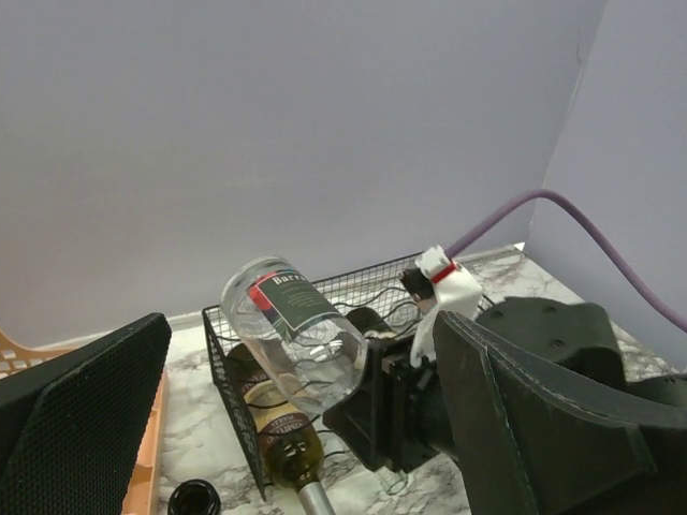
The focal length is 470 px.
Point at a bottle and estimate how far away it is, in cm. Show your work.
Pixel: (304, 342)
Endpoints: (258, 361), (330, 303)
Size in pixels = √((330 - 258)² + (361 - 303)²) = 92 px
Actual size ≈ 8.7 cm
Depth = focal length · actual size / size in pixels = 470 · 8.7 / 92 = 44.4 cm
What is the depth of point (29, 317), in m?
0.704
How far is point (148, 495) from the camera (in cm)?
51.1
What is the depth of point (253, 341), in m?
0.446
